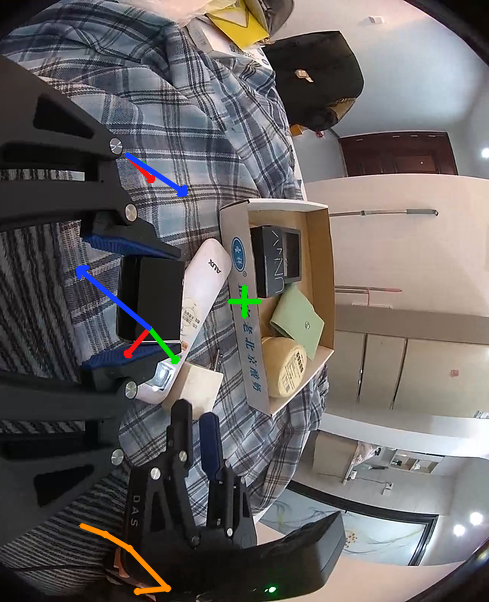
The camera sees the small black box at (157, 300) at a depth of 10.1cm.
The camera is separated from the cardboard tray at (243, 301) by 22.0cm.
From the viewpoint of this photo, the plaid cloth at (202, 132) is 17.2cm away.
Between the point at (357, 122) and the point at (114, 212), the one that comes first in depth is the point at (114, 212).
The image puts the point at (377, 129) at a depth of 248.7cm.
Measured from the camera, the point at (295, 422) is 35.1cm away.
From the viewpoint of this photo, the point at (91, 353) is 13.2cm away.
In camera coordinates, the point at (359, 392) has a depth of 124.9cm.
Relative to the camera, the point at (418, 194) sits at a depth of 101.2cm.
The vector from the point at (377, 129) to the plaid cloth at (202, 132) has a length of 427.7cm.
